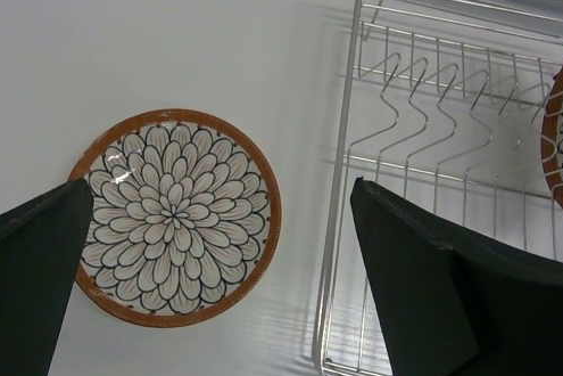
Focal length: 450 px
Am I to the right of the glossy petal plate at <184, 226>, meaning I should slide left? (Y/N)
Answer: Y.
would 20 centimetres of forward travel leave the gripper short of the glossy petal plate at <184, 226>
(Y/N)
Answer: N.
